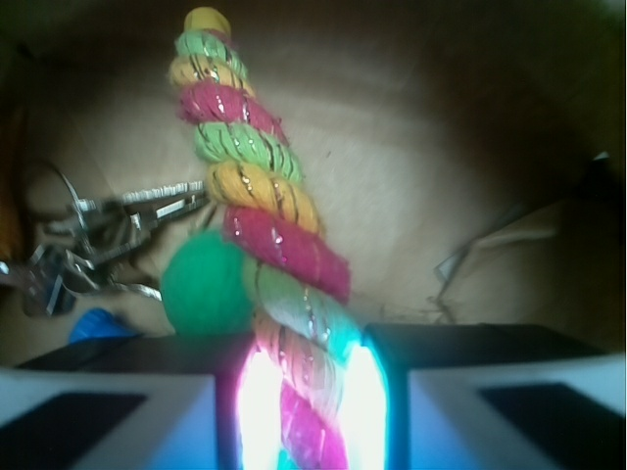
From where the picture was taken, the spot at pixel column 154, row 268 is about 0.13 m away.
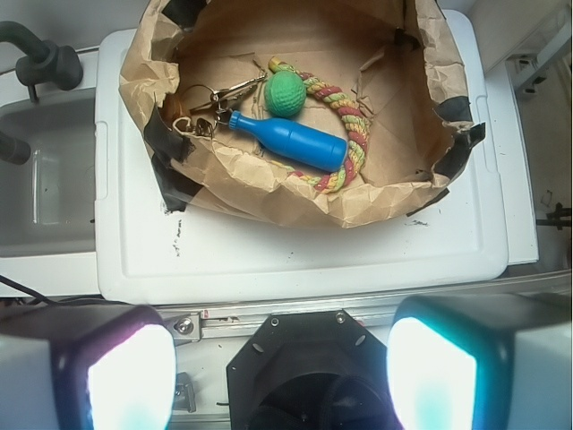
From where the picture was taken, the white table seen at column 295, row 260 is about 0.29 m away.
